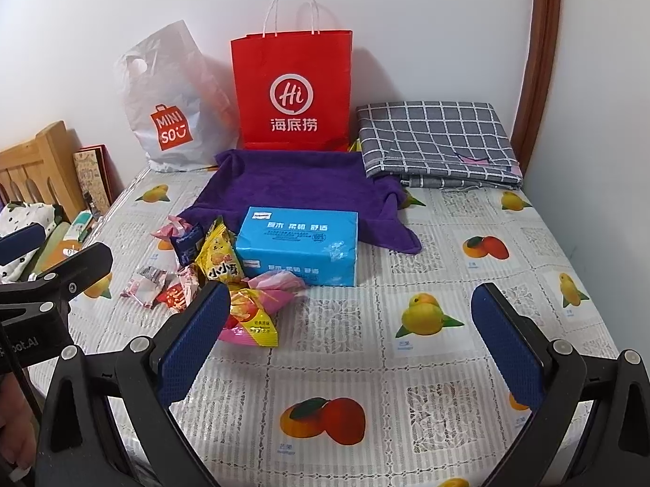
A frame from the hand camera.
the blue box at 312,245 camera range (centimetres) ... 34.5
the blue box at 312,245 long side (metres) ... 0.152
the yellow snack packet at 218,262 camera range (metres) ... 0.308
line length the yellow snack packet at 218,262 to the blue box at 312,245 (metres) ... 0.116
